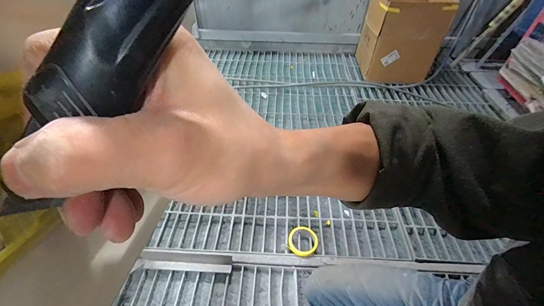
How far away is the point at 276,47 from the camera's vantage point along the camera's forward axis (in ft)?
5.868

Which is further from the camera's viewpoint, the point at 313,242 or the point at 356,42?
the point at 356,42

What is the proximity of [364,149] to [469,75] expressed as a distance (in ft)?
6.390

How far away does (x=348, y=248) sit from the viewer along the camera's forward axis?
897 mm

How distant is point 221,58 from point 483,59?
66.50 inches

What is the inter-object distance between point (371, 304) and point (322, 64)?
4.797ft

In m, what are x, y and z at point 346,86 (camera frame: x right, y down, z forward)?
(0.438, -0.392, 1.587)

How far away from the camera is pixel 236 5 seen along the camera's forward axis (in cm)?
162.4

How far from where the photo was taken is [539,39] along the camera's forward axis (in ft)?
4.044

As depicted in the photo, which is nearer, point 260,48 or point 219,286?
point 219,286

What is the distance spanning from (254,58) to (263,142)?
174.1cm

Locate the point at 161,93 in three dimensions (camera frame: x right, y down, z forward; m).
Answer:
(-0.042, -0.023, 0.102)

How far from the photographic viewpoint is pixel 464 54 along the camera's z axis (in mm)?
1930

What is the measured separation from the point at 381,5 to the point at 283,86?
62.9 centimetres

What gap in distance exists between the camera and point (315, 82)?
62.71 inches

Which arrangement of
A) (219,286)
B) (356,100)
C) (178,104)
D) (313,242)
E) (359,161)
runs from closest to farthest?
1. (178,104)
2. (359,161)
3. (219,286)
4. (313,242)
5. (356,100)

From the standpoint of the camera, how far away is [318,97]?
59.90 inches

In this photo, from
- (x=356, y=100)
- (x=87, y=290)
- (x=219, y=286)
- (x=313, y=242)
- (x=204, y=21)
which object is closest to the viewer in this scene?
(x=87, y=290)

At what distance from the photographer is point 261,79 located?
1.585 m

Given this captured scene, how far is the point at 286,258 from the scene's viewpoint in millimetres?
856

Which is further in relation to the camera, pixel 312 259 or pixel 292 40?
pixel 292 40

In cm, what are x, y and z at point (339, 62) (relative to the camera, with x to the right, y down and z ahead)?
(44.7, -59.6, 177.4)
